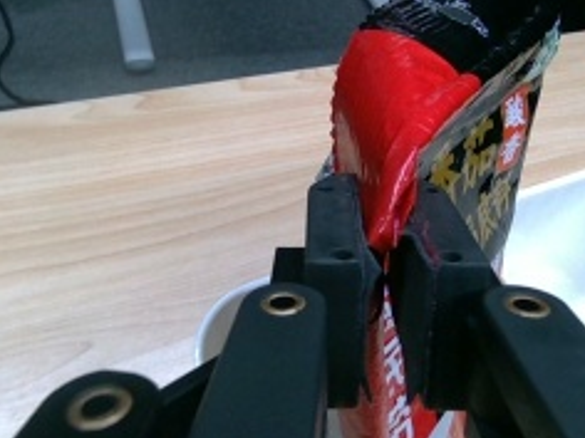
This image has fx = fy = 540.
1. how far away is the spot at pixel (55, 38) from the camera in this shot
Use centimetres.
It's roughly 137.3 centimetres from the lens.
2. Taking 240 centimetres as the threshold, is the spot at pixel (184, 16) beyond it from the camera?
Nope.
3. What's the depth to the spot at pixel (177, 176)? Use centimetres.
Close to 33.6 centimetres.
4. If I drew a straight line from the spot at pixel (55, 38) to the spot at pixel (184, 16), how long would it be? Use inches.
The distance is about 13.4 inches.
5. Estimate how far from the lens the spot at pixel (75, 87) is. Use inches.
Maybe 50.3 inches.
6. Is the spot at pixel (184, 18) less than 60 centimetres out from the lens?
Nope.
